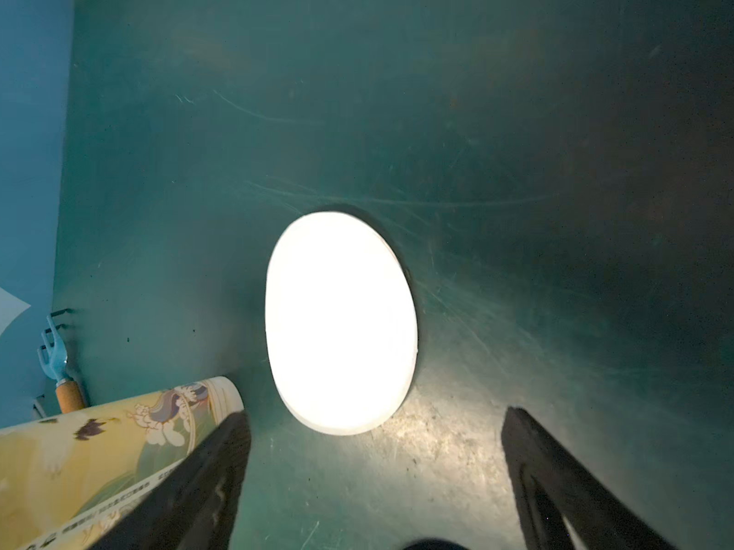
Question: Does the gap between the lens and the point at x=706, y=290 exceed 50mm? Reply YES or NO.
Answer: YES

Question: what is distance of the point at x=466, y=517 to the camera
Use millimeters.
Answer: Depth: 160mm.

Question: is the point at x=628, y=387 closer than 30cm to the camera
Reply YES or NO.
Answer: YES

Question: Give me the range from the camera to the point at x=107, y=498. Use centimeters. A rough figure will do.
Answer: It's about 17cm away.

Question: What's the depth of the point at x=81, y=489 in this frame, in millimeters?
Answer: About 165mm from the camera.

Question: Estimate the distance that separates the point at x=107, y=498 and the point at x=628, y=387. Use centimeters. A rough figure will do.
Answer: That's roughly 26cm.

